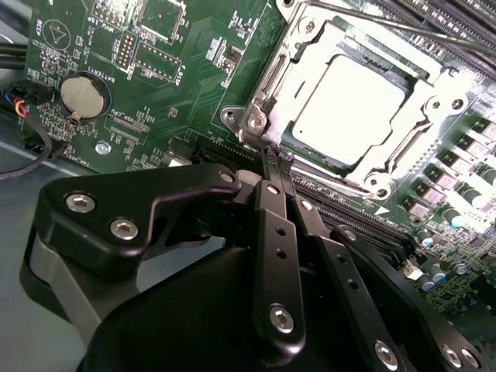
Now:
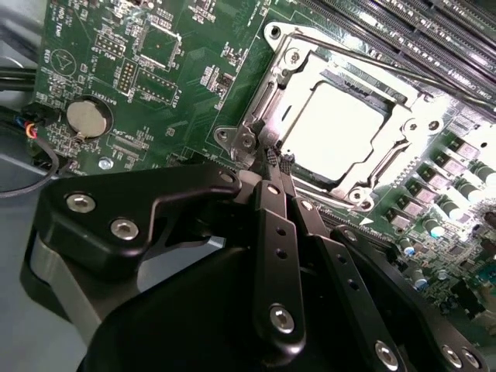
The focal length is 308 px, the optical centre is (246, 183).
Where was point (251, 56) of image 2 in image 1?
[261, 26]
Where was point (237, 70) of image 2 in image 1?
[246, 43]
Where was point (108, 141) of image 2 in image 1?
[105, 123]
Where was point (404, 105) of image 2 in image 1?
[426, 80]
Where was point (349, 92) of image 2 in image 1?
[367, 66]
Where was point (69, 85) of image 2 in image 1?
[63, 60]
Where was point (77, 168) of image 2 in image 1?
[72, 153]
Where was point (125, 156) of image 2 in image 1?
[124, 139]
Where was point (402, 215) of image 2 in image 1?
[421, 203]
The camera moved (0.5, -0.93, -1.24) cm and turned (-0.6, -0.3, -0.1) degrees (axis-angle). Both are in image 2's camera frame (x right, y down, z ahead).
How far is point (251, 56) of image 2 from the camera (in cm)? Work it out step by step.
In image 1: (261, 26)
Lens distortion: small
Corrected for the turn = (261, 26) rotated by (0.6, 0.3, 0.1) degrees = (263, 22)
Shift in y = 22 − 56 = -34 px
Pixels from centre = 22 − 183 = -161 px
Depth = (focal length × move down − pixels from centre × move ahead) / shift = (308 × (-0.93) − (-161) × (-1.24)) / (-34) = (-286.44 − 199.64) / (-34) = -486.08 / (-34) = 14.3 cm
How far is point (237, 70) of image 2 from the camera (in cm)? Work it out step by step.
In image 1: (246, 43)
Lens distortion: small
Corrected for the turn = (246, 43) rotated by (0.6, 0.3, 0.1) degrees = (248, 39)
Shift in y = 39 − 70 = -31 px
Pixels from centre = 39 − 183 = -144 px
Depth = (focal length × move down − pixels from centre × move ahead) / shift = (308 × (-0.93) − (-144) × (-1.24)) / (-31) = (-286.44 − 178.56) / (-31) = -465 / (-31) = 15.0 cm
